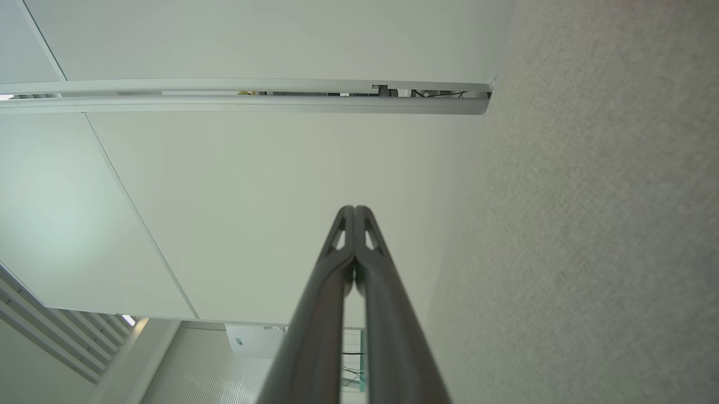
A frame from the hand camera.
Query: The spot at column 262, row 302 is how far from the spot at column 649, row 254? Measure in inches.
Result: 48.6 inches
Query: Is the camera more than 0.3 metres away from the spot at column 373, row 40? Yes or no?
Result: yes
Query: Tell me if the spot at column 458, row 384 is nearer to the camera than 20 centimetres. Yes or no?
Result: no
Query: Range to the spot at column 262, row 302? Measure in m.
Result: 1.155 metres
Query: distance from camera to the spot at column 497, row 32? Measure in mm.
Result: 550 millimetres
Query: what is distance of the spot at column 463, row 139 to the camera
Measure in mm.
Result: 690 millimetres
